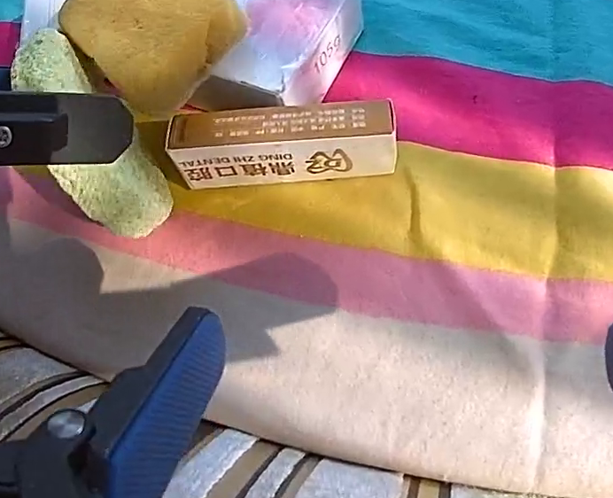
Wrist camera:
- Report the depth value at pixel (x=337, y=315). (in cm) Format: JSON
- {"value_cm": 18.4}
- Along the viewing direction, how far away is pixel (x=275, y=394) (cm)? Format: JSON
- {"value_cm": 17.7}
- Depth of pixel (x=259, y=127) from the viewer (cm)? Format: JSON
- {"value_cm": 17.7}
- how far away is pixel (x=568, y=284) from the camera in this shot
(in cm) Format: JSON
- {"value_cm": 17.2}
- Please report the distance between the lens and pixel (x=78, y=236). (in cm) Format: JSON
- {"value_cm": 21.2}
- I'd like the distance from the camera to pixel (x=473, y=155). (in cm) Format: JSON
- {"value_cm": 19.6}
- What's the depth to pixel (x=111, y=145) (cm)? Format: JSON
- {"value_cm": 14.6}
